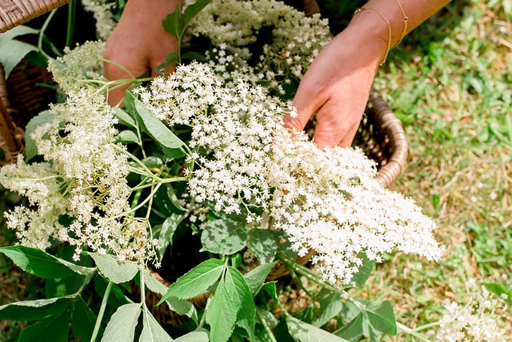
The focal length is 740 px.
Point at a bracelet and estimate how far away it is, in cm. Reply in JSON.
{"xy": [388, 28], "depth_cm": 84.3}
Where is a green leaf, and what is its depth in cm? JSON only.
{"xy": [195, 280], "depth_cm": 70.4}
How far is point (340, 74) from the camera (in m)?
0.81
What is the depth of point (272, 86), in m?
0.85
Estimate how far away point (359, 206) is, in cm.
75.2
